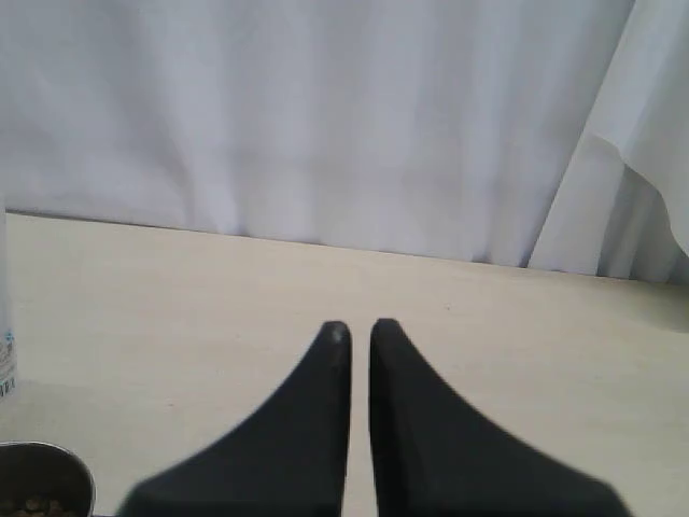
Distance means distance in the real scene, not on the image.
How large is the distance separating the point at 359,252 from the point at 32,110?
439 mm

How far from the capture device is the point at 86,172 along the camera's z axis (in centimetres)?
67.9

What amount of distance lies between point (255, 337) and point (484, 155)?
0.365 metres

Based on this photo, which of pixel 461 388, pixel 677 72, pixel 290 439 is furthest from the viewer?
pixel 677 72

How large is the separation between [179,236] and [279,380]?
31.4cm

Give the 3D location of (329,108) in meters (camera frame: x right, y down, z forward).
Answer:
(-0.016, -0.154, 0.640)

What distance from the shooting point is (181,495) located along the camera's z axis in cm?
5.2

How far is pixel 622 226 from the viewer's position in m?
0.717

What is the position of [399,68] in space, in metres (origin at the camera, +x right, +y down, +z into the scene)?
(0.066, -0.195, 0.617)

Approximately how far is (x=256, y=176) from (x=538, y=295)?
0.393m

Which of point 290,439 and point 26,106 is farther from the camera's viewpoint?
point 26,106

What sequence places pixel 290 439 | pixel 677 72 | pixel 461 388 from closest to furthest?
pixel 290 439, pixel 461 388, pixel 677 72

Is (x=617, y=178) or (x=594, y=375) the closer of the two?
(x=594, y=375)

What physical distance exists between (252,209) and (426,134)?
24.6cm

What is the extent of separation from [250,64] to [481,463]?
2.007ft

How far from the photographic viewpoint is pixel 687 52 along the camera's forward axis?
1.923 ft

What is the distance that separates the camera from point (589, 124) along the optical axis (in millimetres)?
640

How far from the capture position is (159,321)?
515 millimetres

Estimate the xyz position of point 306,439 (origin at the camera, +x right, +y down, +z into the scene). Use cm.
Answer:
(-0.5, 2.6, 6.8)

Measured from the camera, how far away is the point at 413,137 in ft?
2.154

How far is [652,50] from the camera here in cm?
58.2

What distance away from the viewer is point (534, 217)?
2.331 feet
